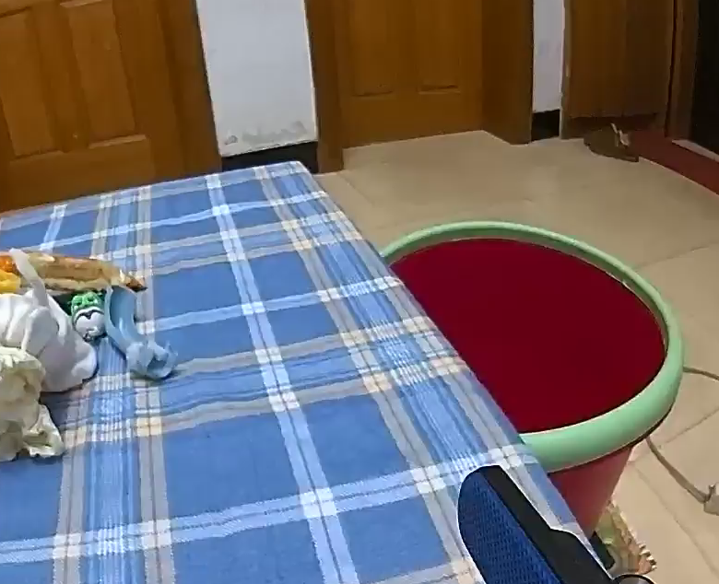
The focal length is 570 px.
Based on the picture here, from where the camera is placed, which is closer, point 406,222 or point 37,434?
point 37,434

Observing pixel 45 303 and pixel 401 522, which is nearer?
pixel 401 522

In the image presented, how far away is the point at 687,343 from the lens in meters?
1.193

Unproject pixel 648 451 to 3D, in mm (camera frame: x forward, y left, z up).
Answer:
(925, -546, -278)

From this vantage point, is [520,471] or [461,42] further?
[461,42]

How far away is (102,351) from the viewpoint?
0.993ft

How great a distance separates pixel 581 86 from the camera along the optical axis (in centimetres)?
230.9

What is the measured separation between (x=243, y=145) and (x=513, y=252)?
1.577 meters

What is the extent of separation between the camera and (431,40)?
2.184 metres

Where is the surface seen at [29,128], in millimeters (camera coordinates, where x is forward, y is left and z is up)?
(1753, 1165, 613)

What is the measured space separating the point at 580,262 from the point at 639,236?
1.406m

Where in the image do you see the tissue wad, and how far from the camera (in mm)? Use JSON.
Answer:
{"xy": [1, 402], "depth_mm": 211}

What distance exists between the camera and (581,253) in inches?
17.14

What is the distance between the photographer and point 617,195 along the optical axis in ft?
6.231

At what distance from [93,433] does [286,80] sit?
5.759ft

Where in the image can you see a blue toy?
(135, 339)

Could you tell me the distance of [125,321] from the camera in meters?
0.320

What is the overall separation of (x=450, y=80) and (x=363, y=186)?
764 mm

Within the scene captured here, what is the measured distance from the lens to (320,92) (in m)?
1.892
